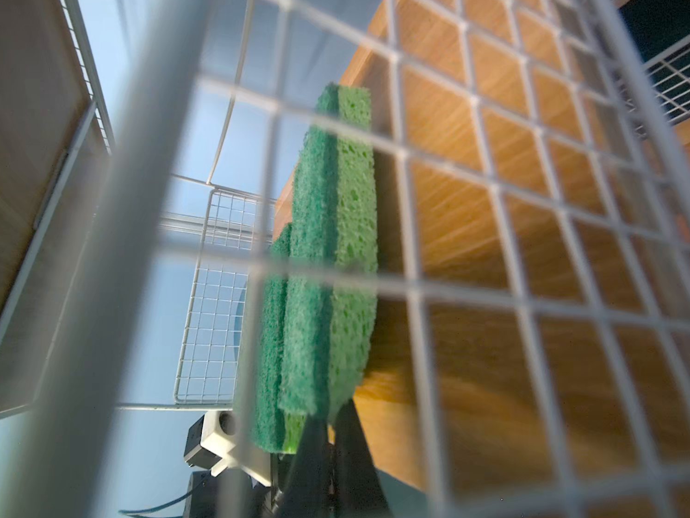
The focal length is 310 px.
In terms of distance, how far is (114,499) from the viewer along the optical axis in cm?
65.1

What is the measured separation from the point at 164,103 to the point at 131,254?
0.022 metres

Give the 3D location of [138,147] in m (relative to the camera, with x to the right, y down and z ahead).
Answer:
(-0.028, -0.014, 0.039)

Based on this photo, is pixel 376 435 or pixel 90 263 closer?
pixel 90 263

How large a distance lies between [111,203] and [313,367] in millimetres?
71

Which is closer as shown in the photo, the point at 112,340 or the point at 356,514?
the point at 112,340

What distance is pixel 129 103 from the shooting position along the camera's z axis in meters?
0.041

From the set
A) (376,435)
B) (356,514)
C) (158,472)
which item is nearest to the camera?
(356,514)

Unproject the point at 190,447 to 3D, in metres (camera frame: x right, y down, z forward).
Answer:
(-0.142, 0.160, 0.285)

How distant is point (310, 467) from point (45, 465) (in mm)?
51

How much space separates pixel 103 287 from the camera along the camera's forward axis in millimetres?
34

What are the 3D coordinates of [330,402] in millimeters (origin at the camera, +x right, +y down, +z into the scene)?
(-5, 38, 93)

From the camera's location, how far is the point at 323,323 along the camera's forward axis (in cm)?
9.7

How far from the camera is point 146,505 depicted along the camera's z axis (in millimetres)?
676

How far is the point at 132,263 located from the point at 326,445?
2.40 inches

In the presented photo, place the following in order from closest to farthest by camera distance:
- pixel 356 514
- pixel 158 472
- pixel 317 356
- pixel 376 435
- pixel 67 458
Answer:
1. pixel 67 458
2. pixel 356 514
3. pixel 317 356
4. pixel 376 435
5. pixel 158 472

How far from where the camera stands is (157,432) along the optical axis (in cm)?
70.5

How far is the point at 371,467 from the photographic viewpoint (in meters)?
0.070

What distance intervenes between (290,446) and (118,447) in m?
0.785

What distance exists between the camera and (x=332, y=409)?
94mm

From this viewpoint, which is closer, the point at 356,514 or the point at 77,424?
the point at 77,424

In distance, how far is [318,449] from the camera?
2.91 inches
